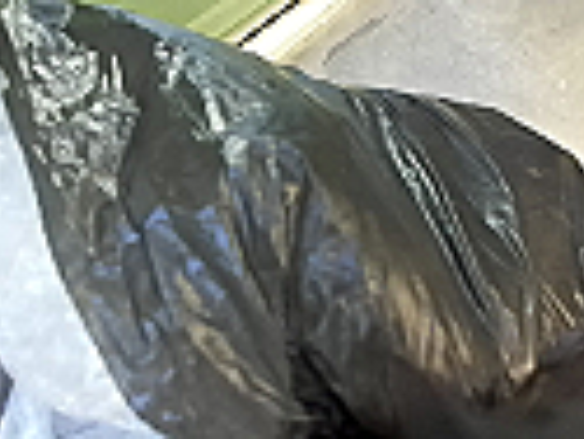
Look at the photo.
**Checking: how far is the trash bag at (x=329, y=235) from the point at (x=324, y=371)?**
Somewhere around 37 mm.

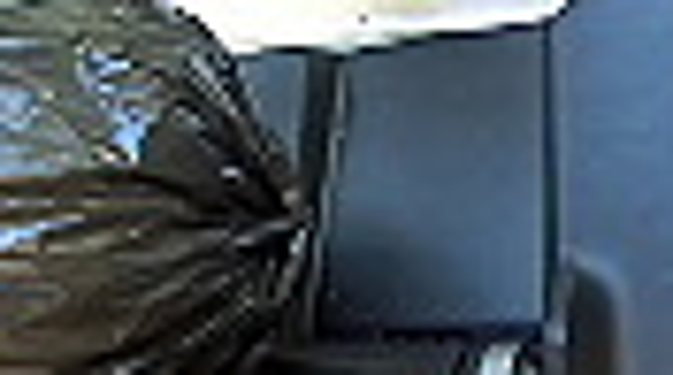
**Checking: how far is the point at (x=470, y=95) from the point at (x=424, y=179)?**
Somewhere around 80 mm.

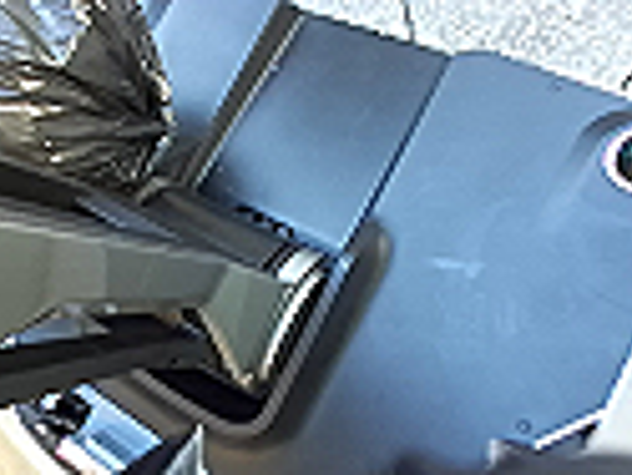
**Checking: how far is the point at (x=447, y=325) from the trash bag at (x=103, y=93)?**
Somewhere around 325 mm.

